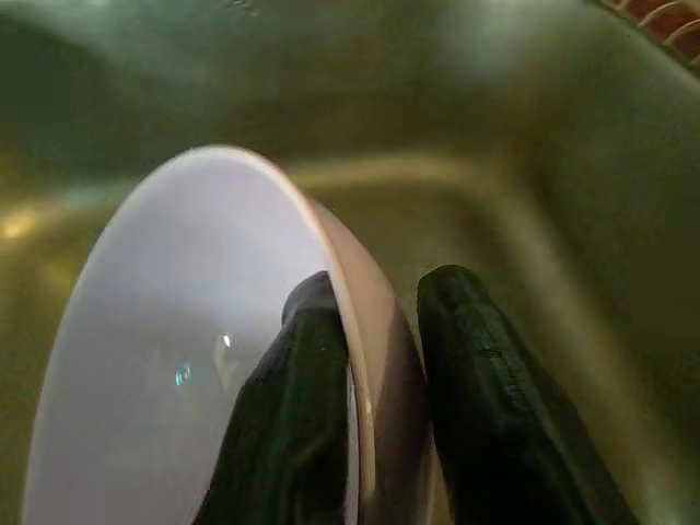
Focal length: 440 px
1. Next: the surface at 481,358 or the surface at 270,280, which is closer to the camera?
the surface at 481,358
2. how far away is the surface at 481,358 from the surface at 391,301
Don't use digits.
twenty-four millimetres
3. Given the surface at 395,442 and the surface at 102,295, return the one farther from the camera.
the surface at 102,295
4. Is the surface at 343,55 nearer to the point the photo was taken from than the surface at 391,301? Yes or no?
no
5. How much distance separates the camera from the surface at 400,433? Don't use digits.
seventy millimetres
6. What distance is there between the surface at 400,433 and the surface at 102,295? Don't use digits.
one hundred twenty-three millimetres
